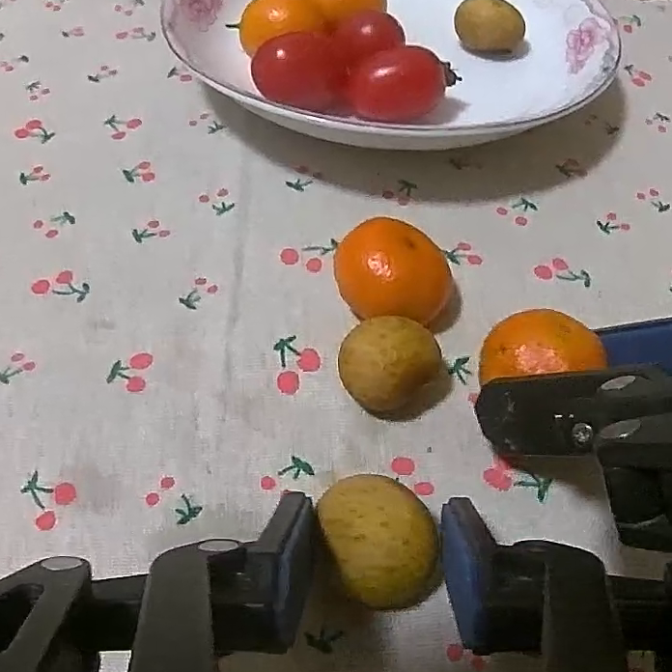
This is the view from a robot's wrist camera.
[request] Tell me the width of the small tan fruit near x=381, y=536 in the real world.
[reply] About 0.022 meters
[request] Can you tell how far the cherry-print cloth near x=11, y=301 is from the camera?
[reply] About 0.204 meters
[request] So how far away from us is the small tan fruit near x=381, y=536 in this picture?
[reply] About 0.144 meters
